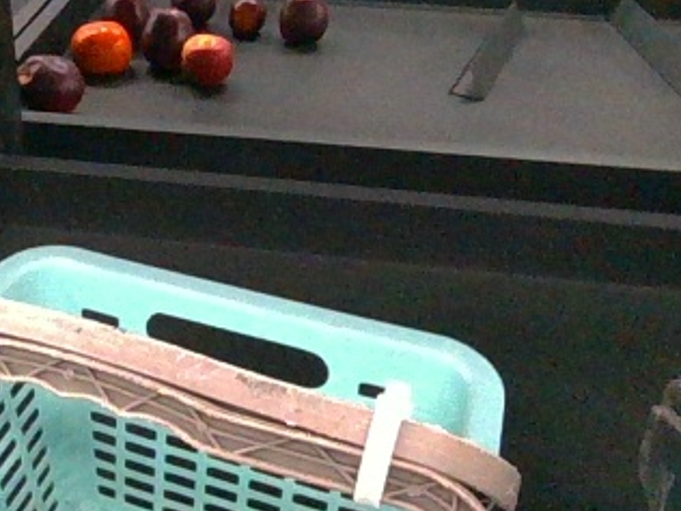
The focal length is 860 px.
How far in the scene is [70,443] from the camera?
540mm

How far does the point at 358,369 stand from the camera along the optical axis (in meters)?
0.468

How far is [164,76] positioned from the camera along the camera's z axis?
1.229 m

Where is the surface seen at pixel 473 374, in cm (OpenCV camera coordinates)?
(6.4, 5.8, 44.3)

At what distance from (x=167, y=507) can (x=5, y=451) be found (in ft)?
0.385

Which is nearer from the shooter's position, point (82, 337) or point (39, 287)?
point (82, 337)

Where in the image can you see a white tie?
(382, 445)

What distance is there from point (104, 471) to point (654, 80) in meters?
1.074

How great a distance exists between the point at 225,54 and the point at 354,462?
3.299 feet

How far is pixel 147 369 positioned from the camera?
0.250 m

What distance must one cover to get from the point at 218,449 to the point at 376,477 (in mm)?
46

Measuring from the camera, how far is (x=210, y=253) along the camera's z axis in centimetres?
84.2

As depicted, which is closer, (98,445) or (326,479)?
(326,479)

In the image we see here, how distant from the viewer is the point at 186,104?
115.3cm

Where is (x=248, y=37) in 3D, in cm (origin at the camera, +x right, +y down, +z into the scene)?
(-14.8, -35.1, 137.0)

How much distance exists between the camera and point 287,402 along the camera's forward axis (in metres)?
0.249

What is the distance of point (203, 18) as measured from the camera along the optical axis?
1.372 meters

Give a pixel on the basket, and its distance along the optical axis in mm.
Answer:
(455, 384), 448 mm

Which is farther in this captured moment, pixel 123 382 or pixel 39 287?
pixel 39 287
